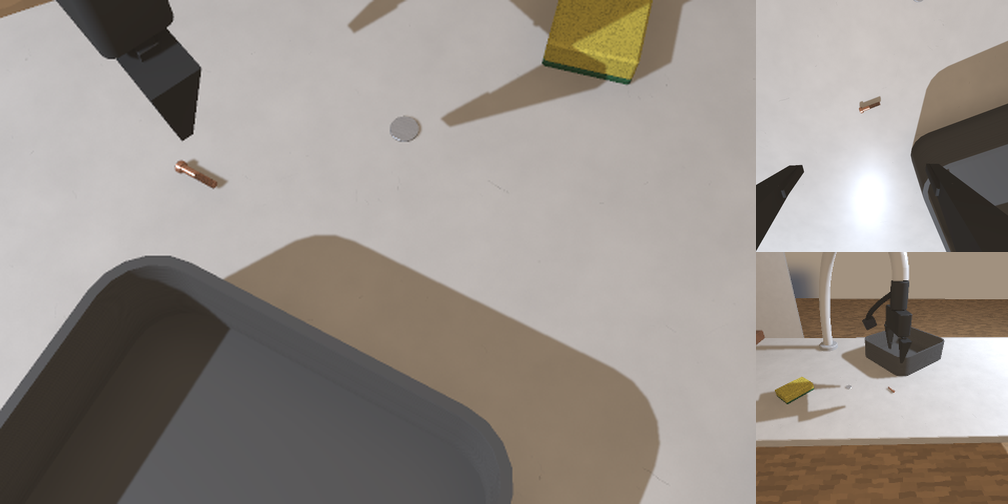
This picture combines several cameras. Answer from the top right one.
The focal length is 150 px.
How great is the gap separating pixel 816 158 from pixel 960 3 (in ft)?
1.02

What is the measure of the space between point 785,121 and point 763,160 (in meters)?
0.10

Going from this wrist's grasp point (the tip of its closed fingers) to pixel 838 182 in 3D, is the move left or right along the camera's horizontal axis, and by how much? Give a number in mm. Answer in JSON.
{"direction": "left", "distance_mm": 72}

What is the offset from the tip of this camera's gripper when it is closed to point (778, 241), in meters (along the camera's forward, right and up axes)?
(0.247, -0.230, -0.241)

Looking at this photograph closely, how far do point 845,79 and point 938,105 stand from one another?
0.15 meters

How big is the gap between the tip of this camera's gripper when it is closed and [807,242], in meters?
0.39

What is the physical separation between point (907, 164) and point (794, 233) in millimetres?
313

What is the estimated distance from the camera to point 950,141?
21.3 cm

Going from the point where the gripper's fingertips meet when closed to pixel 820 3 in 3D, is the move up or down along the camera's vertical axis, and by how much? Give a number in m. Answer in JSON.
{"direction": "up", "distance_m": 0.182}

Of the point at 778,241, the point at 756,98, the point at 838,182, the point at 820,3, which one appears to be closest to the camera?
the point at 820,3

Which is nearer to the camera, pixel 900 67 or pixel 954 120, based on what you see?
pixel 900 67

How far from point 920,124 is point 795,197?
28.4 centimetres

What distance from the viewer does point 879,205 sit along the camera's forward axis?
1.052ft

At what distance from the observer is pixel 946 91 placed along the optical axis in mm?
231

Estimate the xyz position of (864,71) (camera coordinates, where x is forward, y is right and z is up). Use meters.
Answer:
(0.220, -0.025, 0.077)

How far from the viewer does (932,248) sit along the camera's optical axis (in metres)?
0.38

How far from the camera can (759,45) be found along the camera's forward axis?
20.6cm

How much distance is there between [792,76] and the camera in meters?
0.22

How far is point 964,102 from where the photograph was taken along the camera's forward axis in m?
0.24

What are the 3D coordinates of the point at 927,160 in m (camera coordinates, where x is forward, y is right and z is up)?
(0.207, 0.061, -0.046)

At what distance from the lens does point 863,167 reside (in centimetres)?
28.3

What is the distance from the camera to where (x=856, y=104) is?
23.8cm

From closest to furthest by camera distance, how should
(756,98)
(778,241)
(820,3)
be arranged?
(820,3) → (756,98) → (778,241)

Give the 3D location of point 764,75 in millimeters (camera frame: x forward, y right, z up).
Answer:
(221, -169, 73)

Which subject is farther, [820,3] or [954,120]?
[954,120]

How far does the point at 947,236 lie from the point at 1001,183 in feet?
0.55

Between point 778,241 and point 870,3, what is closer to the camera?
point 870,3
